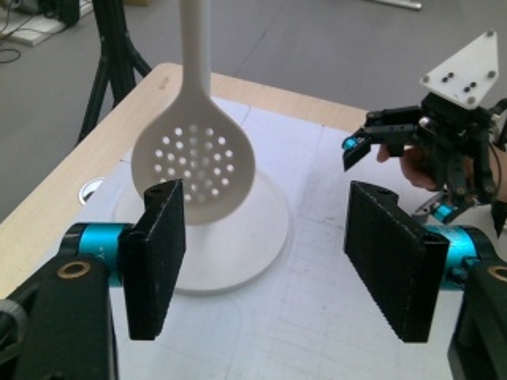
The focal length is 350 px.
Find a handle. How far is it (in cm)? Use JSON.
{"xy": [197, 79], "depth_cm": 26.8}
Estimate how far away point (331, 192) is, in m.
0.467
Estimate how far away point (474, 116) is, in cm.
30.4
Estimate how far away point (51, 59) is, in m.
1.774
